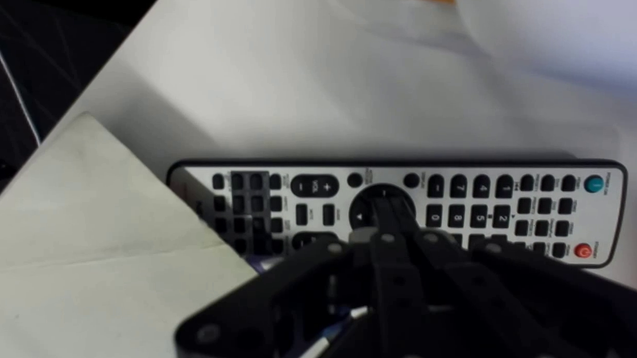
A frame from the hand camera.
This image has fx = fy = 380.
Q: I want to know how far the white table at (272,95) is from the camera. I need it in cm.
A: 17.5
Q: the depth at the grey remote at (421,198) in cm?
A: 17.0
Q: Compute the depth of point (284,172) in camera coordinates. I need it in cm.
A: 16.4
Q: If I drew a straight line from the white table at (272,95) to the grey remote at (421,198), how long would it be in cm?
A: 8.2
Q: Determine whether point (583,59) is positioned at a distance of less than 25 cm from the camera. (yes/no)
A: yes
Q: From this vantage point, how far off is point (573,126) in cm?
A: 17.8
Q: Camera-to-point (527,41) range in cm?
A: 17.1
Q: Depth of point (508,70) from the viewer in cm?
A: 17.3
